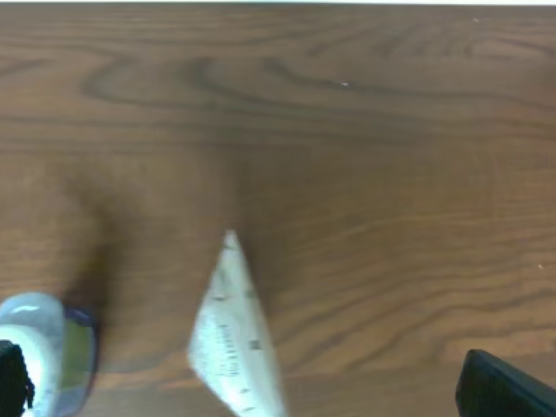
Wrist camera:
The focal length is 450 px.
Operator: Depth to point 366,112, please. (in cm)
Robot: 43.0 centimeters
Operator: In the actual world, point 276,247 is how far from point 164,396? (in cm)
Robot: 14.4 centimeters
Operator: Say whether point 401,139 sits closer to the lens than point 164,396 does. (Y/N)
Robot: N
